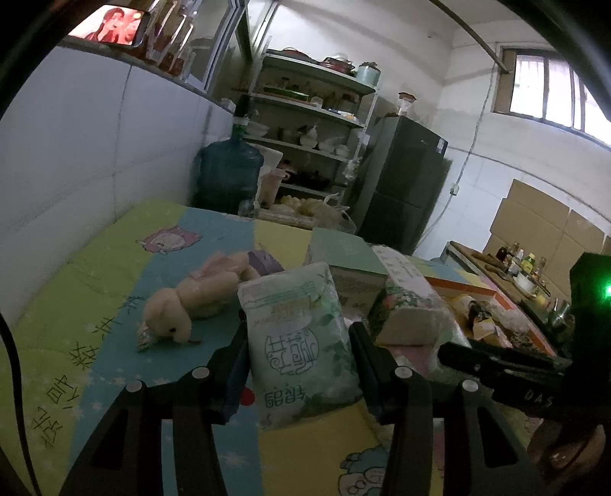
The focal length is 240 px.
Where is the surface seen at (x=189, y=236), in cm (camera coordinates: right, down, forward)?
(-16.1, -4.2, 30.2)

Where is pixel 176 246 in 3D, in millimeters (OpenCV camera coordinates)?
(-165, -26, 274)

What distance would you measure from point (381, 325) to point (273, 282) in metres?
0.138

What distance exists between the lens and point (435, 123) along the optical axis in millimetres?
1917

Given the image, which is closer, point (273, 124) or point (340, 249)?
point (340, 249)

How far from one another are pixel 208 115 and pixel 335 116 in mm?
1253

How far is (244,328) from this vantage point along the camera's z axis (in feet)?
0.347

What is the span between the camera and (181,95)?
1.344 ft

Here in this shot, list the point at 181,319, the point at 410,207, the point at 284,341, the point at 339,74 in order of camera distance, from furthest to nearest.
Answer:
the point at 410,207 → the point at 339,74 → the point at 181,319 → the point at 284,341

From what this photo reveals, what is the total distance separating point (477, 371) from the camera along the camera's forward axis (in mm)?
117

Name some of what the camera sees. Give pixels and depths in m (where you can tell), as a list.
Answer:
- cream plush rabbit (191, 301): 0.157 m
- dark fridge (405, 183): 1.778 m
- water jug (229, 172)
- white wall (76, 160)
- colourful mat (115, 305): 0.162 m

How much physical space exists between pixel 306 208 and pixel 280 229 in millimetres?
871

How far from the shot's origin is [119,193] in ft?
0.972

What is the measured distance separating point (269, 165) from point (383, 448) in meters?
1.298

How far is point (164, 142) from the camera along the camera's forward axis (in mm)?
425

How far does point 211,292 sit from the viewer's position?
0.167 meters

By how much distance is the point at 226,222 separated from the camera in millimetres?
370

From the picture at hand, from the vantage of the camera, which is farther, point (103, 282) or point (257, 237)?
point (257, 237)
